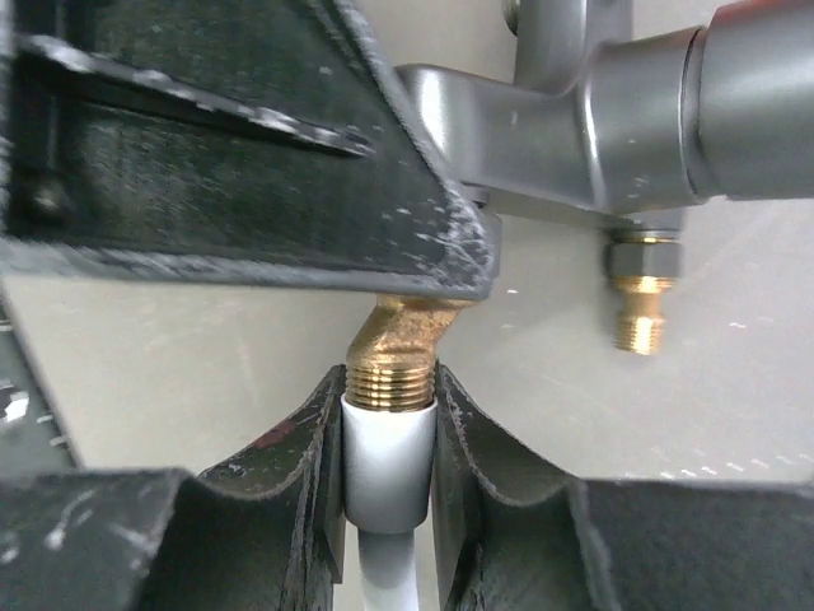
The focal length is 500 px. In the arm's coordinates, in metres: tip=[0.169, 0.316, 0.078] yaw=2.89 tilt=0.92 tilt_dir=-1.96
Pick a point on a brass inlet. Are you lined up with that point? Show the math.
Brass inlet: pixel (391, 355)
Where the gripper would land if lowered straight down: (394, 377)
Gap right in the picture ≈ -0.009 m
Gap up in the picture ≈ 0.009 m
Picture right, in the arm's axes = (cos(yaw), sin(yaw)) = (cos(2.89), sin(2.89)) = (-0.969, 0.249)
Picture up, in the arm's axes = (-sin(yaw), cos(yaw)) = (-0.249, -0.969)
Move = gap right × picture right + gap up × picture up = -0.009 × (-0.969, 0.249) + 0.009 × (-0.249, -0.969) = (0.006, -0.011) m
New position = tip + move = (0.169, 0.316) + (0.006, -0.011) = (0.175, 0.305) m
Distance to move = √(0.006² + (-0.011)²) = 0.013 m
Lined up (within 0.02 m)? 0.013 < 0.02, so yes
